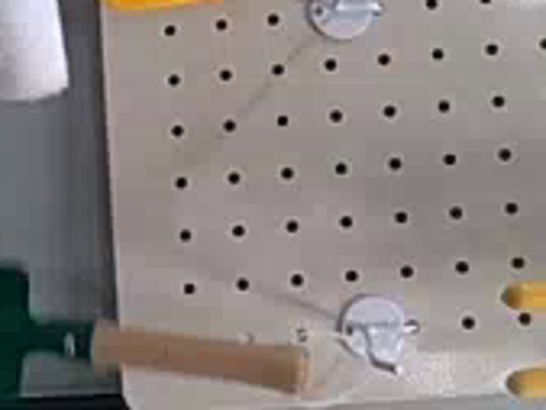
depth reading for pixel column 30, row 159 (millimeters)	408
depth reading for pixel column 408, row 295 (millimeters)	379
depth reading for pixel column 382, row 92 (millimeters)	389
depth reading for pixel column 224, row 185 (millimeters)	381
